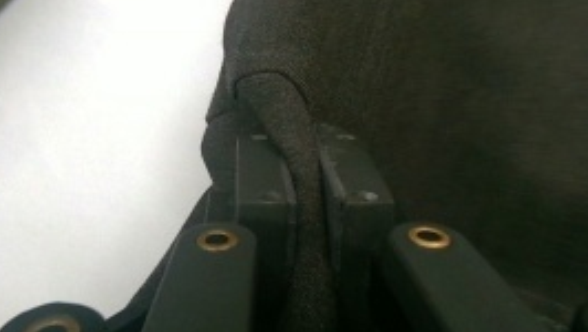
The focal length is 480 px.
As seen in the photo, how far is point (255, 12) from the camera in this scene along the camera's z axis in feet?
0.389

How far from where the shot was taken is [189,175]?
0.172 metres

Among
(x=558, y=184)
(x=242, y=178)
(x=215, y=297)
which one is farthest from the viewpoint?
(x=558, y=184)

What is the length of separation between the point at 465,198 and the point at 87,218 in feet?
0.438

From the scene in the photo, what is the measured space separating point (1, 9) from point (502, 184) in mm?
238

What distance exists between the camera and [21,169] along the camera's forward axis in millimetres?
185

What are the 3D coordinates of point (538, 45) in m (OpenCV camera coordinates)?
(0.090, -0.044, 0.185)

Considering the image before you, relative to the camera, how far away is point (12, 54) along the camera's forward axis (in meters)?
0.213

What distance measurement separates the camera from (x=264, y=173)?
0.092 meters

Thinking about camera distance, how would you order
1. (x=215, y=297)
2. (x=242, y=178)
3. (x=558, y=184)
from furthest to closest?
1. (x=558, y=184)
2. (x=242, y=178)
3. (x=215, y=297)

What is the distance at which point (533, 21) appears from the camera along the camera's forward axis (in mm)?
188

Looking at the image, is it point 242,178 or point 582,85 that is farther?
point 582,85

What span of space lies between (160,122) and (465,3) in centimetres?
12.5

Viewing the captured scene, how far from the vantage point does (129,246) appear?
164mm

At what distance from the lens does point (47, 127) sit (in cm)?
19.2

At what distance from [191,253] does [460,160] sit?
122mm

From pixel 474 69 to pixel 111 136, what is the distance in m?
0.140

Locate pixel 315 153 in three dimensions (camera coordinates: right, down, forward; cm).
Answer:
(0.4, -0.3, 10.2)

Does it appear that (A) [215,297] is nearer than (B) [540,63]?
Yes

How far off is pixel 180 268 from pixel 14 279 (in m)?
0.131

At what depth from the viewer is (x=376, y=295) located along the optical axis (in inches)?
3.34

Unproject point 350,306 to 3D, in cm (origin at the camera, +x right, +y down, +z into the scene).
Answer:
(1.0, 2.6, 8.9)
